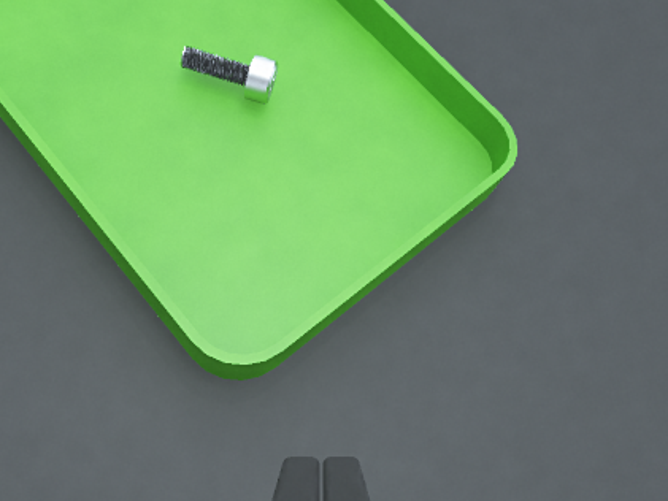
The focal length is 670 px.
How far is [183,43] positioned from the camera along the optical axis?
35.3 centimetres

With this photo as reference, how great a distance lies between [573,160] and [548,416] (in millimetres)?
146

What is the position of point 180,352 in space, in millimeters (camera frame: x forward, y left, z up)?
(288, 66, -44)

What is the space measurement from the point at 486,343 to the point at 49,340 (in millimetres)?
193

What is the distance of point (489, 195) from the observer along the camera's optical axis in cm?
35.1

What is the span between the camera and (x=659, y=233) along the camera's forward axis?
361mm

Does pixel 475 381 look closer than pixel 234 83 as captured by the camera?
Yes

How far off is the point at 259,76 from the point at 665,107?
250mm

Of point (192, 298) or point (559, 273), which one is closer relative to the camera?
point (192, 298)

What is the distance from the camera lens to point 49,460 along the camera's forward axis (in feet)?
0.860

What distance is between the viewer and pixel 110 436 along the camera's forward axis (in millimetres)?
269

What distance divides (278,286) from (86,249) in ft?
0.285

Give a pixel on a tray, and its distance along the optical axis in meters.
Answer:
(194,140), 0.329 meters

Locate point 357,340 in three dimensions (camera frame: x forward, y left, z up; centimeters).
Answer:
(30.5, -1.1, -4.1)

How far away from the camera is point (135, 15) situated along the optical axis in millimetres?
355

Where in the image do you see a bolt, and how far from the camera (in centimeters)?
(235, 72), 33.3 centimeters

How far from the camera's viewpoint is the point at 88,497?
0.259m

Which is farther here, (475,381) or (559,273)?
(559,273)

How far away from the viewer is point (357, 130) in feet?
1.147
